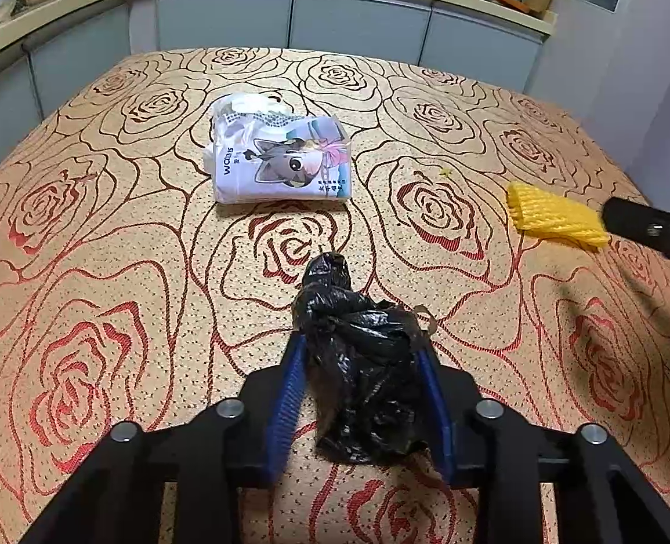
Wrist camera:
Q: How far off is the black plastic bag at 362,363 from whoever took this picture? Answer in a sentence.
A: The camera is separated from the black plastic bag at 362,363 by 110 mm.
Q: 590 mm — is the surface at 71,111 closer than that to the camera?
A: yep
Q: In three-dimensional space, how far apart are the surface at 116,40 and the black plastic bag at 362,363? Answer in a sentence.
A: The 3D distance between the surface at 116,40 and the black plastic bag at 362,363 comes to 961 mm.
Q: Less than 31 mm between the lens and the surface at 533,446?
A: nope
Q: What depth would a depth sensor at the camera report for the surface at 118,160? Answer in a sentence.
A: The surface at 118,160 appears at a camera distance of 215 mm.
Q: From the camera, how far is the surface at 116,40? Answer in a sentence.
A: The estimated depth of the surface at 116,40 from the camera is 623 mm.
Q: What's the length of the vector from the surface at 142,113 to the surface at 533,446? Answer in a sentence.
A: The distance of the surface at 142,113 from the surface at 533,446 is about 340 mm.
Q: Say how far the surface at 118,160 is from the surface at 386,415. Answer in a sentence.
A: The Euclidean distance from the surface at 118,160 to the surface at 386,415 measures 239 mm.
